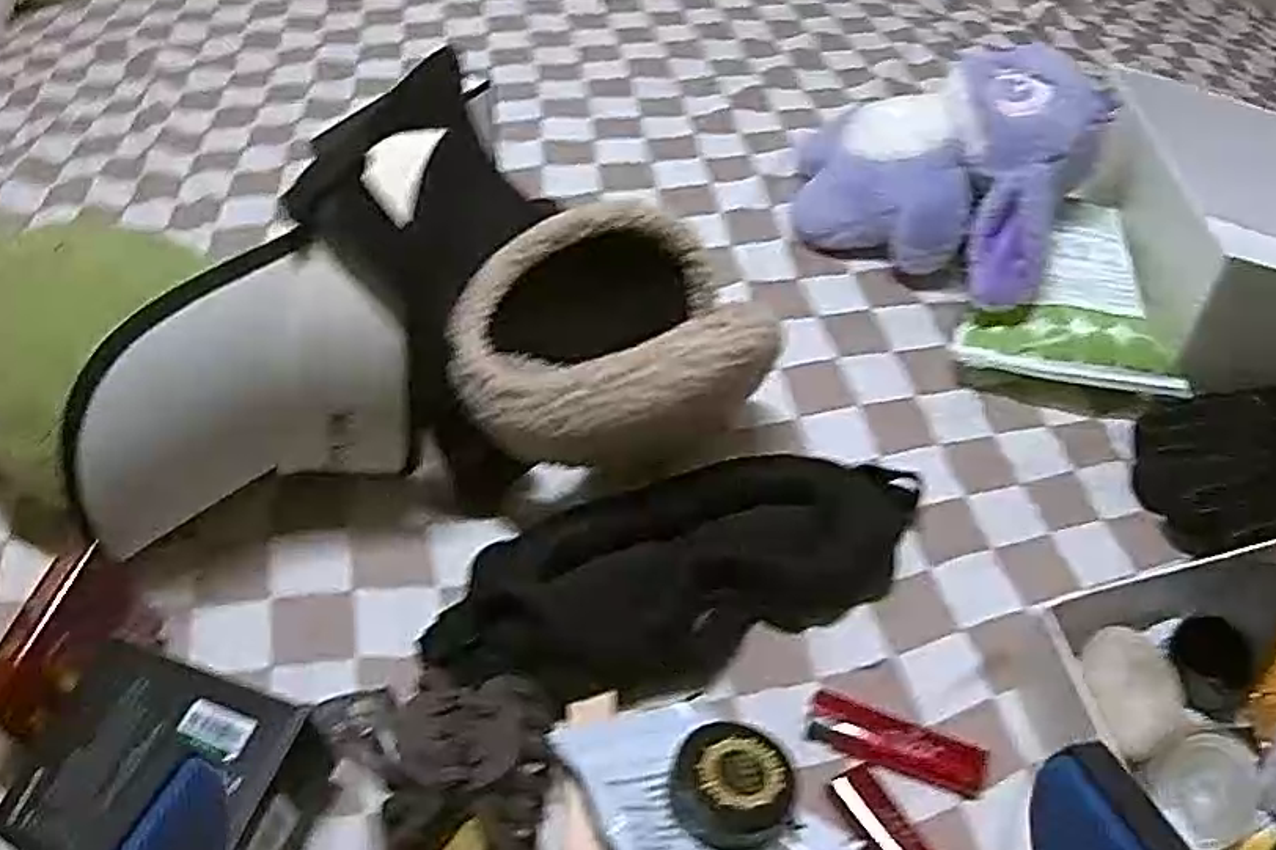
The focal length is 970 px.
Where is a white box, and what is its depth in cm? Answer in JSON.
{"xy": [1254, 192], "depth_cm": 66.4}
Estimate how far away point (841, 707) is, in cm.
38.8
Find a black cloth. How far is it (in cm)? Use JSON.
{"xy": [634, 589], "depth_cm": 40.4}
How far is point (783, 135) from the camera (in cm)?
72.4
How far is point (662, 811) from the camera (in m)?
0.346
